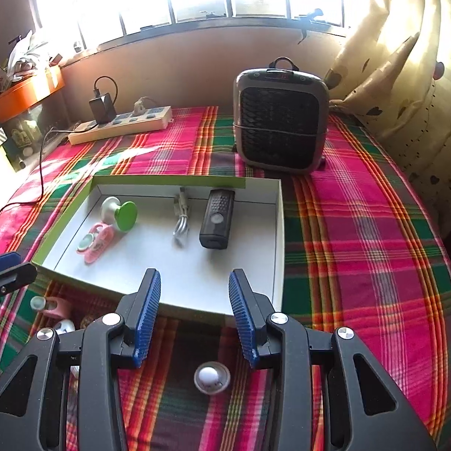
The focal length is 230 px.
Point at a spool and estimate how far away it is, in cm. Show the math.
Location: (112, 212)
Opposite edges: (100, 209), (136, 219)
Span in the image = sqrt((136 - 100)^2 + (219 - 209)^2) = 37 px
Real span ≈ 4.3 cm
Depth = focal length * real span / span in the image = 230 * 4.3 / 37 = 26.7 cm
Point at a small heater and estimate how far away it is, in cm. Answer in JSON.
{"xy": [279, 107], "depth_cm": 22.2}
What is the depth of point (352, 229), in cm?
20.7
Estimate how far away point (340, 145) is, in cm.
32.5
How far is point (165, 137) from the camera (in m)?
0.410
